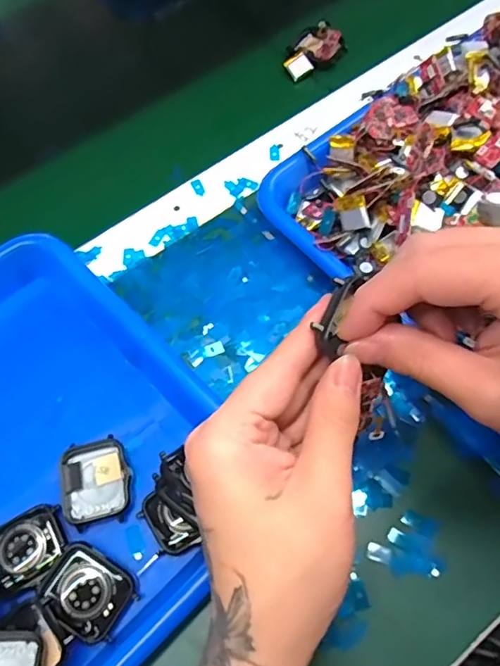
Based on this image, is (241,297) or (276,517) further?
(241,297)

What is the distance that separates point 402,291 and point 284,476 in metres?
0.083

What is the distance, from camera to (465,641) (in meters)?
0.265

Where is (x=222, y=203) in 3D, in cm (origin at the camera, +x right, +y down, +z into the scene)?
(-2.1, -9.7, 39.2)

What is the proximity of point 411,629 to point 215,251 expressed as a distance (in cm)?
25.9

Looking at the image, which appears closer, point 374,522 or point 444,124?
point 374,522

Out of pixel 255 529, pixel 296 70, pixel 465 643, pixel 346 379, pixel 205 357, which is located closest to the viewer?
pixel 255 529

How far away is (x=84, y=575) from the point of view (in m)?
0.269

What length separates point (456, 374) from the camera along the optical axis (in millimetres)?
201

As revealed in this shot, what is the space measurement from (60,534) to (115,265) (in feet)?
0.590

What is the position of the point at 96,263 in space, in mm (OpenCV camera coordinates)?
(-109, -50, 374)

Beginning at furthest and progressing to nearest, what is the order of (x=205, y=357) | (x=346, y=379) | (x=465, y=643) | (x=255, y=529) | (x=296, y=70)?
(x=296, y=70)
(x=205, y=357)
(x=465, y=643)
(x=346, y=379)
(x=255, y=529)

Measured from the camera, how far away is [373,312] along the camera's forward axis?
20.1 centimetres

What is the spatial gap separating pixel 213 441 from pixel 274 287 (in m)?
0.178

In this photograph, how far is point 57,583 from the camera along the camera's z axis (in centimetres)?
26.7

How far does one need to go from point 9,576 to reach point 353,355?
21.9 cm

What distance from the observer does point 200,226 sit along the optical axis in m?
0.384

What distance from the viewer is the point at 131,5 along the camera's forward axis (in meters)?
0.700

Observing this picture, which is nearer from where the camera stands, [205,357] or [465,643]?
[465,643]

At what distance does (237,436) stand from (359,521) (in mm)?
137

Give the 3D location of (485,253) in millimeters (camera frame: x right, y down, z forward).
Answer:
(82, -28, 183)

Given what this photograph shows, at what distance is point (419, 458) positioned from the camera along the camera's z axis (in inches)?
12.03

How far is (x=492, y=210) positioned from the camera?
0.297 metres
